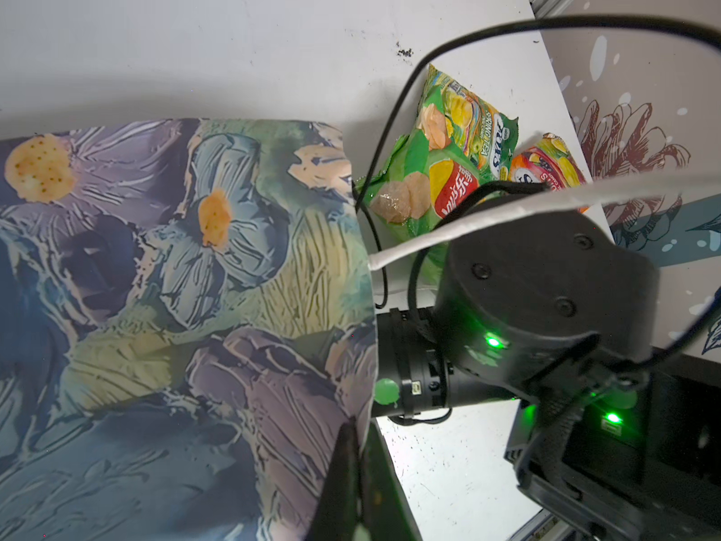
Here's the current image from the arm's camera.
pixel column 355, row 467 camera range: 3.1 in
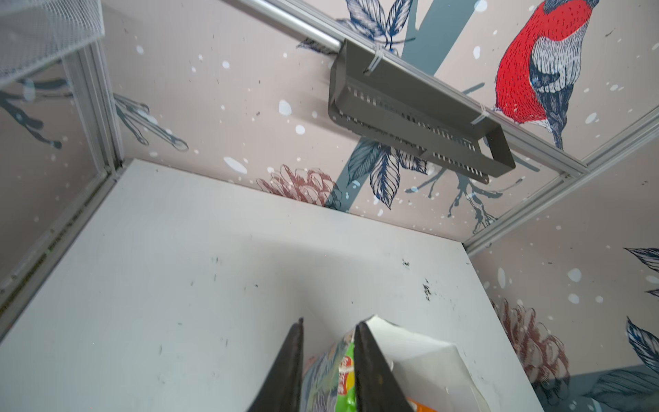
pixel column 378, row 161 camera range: 25.6 in
